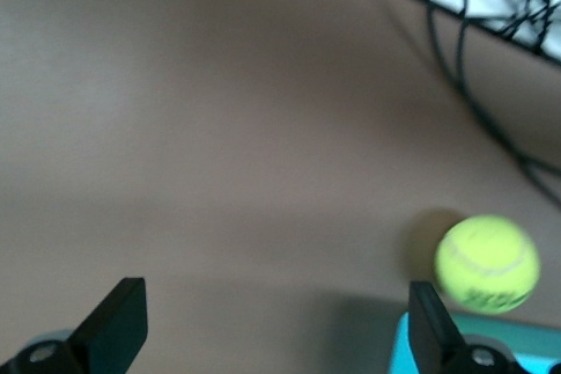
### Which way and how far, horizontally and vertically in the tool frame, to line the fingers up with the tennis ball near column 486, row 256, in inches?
You'd move 5.2 inches right and 1.7 inches down.

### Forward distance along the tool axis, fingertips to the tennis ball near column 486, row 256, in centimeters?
13.2 centimeters from the fingertips.

